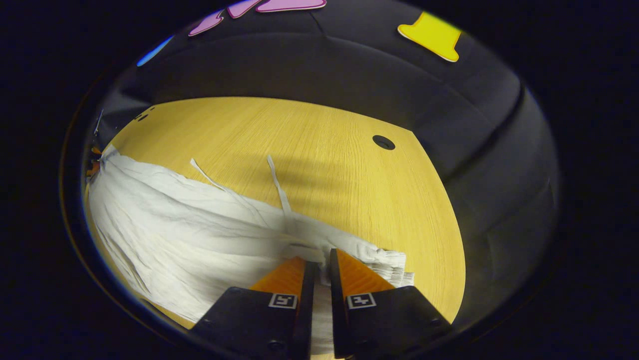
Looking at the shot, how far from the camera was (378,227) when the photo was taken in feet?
0.591

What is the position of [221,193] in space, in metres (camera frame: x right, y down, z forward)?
(-0.117, 0.013, 0.164)

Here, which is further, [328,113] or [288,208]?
[328,113]

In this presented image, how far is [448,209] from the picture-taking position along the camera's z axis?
22.8 centimetres

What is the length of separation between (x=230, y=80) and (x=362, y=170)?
0.464 meters

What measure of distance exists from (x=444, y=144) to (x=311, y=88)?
0.442 metres

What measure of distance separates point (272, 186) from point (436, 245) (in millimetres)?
248

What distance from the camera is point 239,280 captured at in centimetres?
11.0

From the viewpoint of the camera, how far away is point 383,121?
0.413 m

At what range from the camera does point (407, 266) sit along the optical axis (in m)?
0.148

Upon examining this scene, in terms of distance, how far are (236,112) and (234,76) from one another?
162mm

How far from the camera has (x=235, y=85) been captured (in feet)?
1.104

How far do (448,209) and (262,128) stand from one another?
0.392 metres

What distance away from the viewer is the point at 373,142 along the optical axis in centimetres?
31.5

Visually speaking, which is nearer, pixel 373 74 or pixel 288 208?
pixel 288 208

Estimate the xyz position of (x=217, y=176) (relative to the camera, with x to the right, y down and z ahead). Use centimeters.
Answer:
(-13.7, -1.1, 18.2)

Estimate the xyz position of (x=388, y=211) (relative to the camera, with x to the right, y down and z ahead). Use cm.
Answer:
(9.2, 4.3, 20.0)

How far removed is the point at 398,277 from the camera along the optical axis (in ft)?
0.421

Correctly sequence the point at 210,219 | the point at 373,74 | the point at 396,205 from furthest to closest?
the point at 373,74 → the point at 396,205 → the point at 210,219

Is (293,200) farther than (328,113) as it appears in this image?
No

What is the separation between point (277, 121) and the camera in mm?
297

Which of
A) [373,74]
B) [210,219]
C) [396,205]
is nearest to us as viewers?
[210,219]

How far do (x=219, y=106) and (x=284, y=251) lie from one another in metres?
0.430
